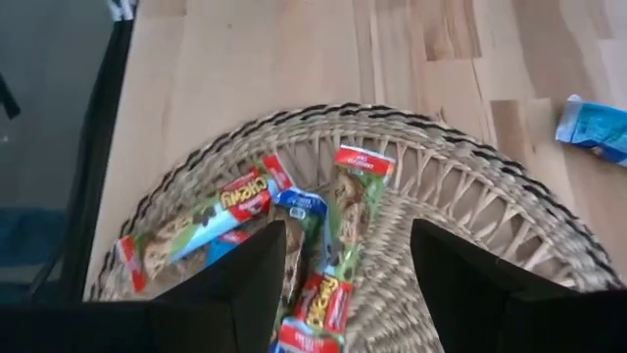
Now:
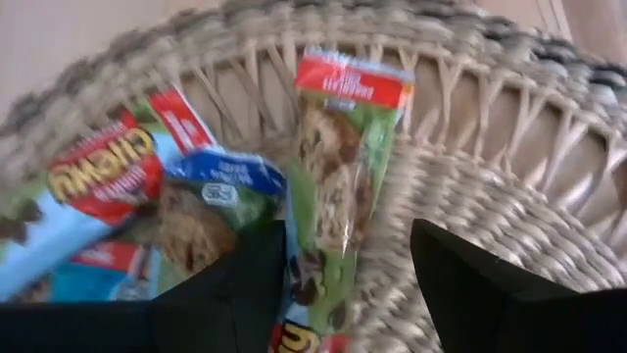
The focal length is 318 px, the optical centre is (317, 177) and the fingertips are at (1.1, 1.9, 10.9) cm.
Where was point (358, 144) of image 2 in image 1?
[363, 193]
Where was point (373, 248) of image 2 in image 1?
[370, 249]
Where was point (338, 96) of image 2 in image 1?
[355, 168]
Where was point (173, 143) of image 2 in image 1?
[274, 184]
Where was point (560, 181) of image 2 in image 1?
[478, 224]
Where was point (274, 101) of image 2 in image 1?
[326, 165]
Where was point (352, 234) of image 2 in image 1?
[357, 236]
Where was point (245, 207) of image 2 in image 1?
[308, 220]
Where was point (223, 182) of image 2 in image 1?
[299, 207]
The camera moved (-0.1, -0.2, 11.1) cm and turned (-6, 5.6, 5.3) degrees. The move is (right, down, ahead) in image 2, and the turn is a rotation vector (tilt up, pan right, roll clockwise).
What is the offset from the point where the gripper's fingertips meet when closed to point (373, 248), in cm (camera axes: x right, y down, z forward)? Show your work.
Same point in image 1: (370, 249)
Lens distortion: small
Without the rotation = (370, 249) rotated by (6, -5.6, -5.3) degrees = (343, 210)
Shift in y = 210 - 248 = -38 px
Pixels from centre = 210 - 177 = 33 px
Depth = (focal length · move down - pixels from centre · move ahead) / shift = (318 · (-0.2) - 33 · 11.1) / (-38) = (-63.6 - 366.3) / (-38) = -429.9 / (-38) = 11.3 cm
Right of the camera = (x - centre x) · depth / focal length = (373 - 317) · 11.3 / 318 = 2.0 cm
Down from the camera = (y - centre y) · depth / focal length = (248 - 177) · 11.3 / 318 = 2.5 cm
From the fingertips = (right, down, depth) - fingertips = (2.0, 2.5, 11.3) - (1.1, 1.9, 10.9) = (0.9, 0.6, 0.4) cm
Between the fingers? yes
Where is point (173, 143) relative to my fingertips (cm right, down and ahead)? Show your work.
Same point in image 1: (274, 184)
Lens distortion: small
Without the rotation = (274, 184) rotated by (6, -5.6, -5.3) degrees = (241, 156)
Shift in x = 241 - 173 = 68 px
Pixels from centre = 241 - 317 = -76 px
Depth = (focal length · move right - pixels from centre · move ahead) / shift = (318 · (-0.1) - (-76) · 11.1) / 68 = (-31.8 - (-843.6)) / 68 = 811.8 / 68 = 11.9 cm
Right of the camera = (x - centre x) · depth / focal length = (173 - 317) · 11.9 / 318 = -5.4 cm
Down from the camera = (y - centre y) · depth / focal length = (143 - 177) · 11.9 / 318 = -1.3 cm
From the fingertips = (right, down, depth) - fingertips = (-5.4, -1.3, 11.9) - (1.1, 1.9, 10.9) = (-6.5, -3.2, 1.0) cm
Between the fingers? no
